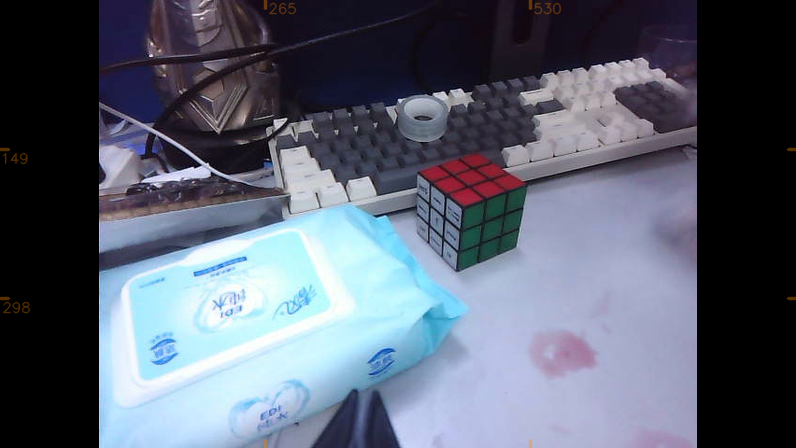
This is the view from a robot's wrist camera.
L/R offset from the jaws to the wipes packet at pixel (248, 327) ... left 7 cm
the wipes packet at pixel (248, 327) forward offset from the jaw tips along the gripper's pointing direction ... 9 cm
